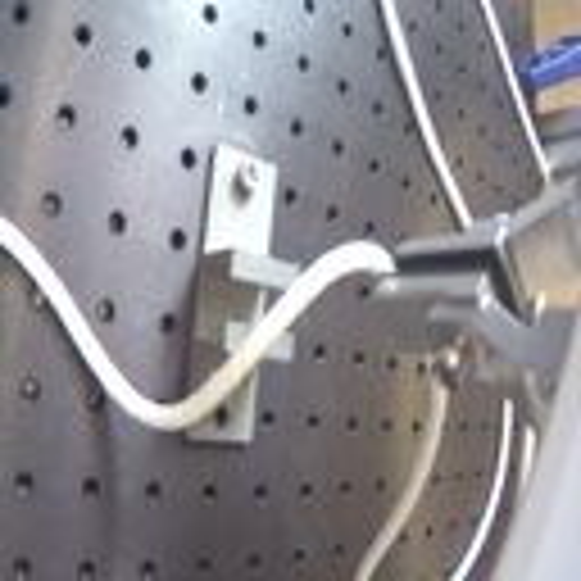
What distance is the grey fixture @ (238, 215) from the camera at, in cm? The grey fixture @ (238, 215) sits 19.0 cm from the camera.
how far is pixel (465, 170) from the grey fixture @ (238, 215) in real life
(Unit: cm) A string stretched from the grey fixture @ (238, 215) to pixel (465, 170) would measure 16.7 cm.
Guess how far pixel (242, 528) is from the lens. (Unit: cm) Pixel (242, 528) is at a depth of 19.4 cm.
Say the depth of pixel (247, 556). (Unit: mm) Along the camera's viewing axis, pixel (247, 556) is 195 mm out.
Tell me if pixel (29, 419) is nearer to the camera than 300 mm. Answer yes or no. Yes
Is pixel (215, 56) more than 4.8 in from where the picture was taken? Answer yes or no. Yes
